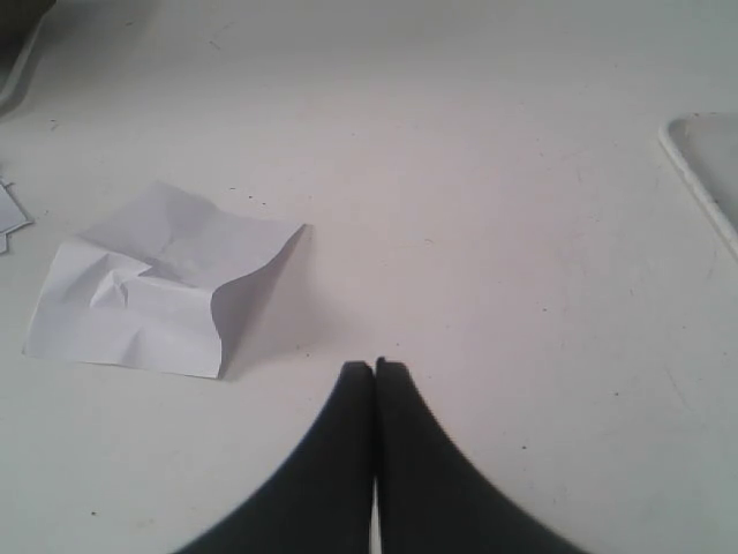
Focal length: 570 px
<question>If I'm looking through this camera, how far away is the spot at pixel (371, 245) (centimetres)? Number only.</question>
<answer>33.7</answer>
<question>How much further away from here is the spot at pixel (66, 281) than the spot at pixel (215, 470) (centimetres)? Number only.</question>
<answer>5.8</answer>
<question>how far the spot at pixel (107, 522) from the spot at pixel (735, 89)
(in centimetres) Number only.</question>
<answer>52.1</answer>
